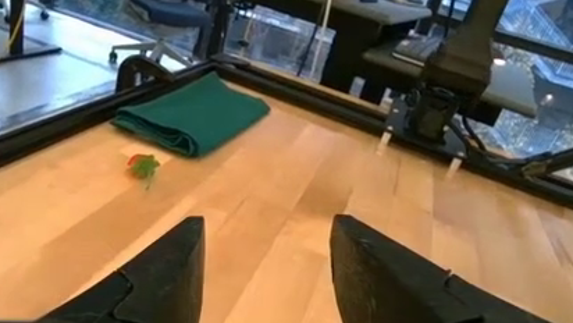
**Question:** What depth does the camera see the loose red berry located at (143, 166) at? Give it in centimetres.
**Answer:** about 42.5 centimetres

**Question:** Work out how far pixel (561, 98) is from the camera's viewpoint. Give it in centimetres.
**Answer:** about 323.7 centimetres

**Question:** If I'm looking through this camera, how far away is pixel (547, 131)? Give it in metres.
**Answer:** about 3.302 metres

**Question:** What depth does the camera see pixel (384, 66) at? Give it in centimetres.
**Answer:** about 100.7 centimetres

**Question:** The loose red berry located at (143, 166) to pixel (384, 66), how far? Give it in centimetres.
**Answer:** about 71.0 centimetres

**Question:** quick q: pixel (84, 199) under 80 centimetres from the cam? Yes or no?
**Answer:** yes

